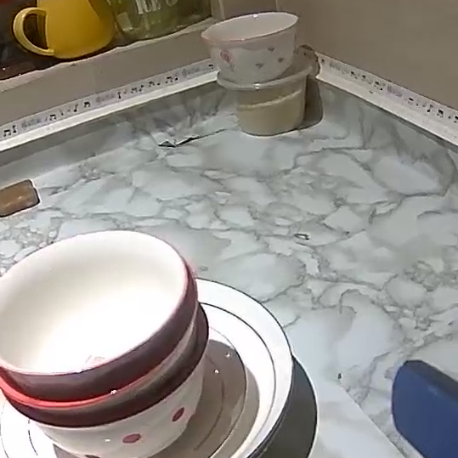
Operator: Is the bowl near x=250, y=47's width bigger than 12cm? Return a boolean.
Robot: false
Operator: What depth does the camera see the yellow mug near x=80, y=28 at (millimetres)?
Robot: about 726mm
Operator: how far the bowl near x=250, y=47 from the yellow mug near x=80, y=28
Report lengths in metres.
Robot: about 0.207m
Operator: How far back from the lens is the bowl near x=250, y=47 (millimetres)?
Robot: about 674mm
